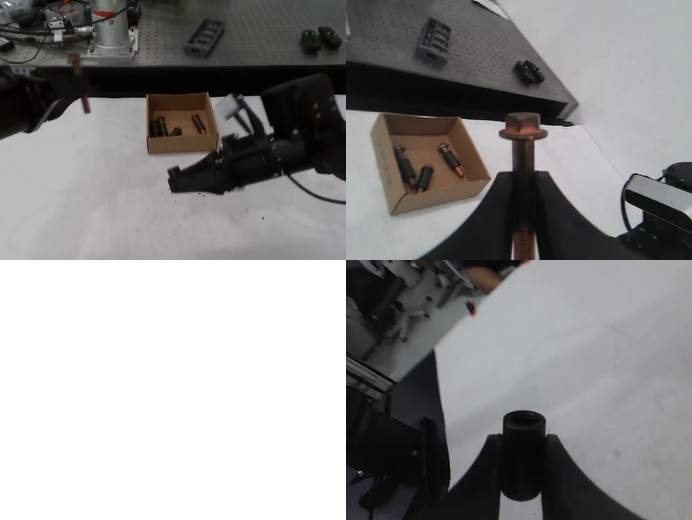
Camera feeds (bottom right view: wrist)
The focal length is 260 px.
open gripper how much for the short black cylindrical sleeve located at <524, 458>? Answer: 1.7 cm
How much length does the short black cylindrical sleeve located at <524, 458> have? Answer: 3.7 cm
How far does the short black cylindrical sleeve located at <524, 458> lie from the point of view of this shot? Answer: 10.3 cm
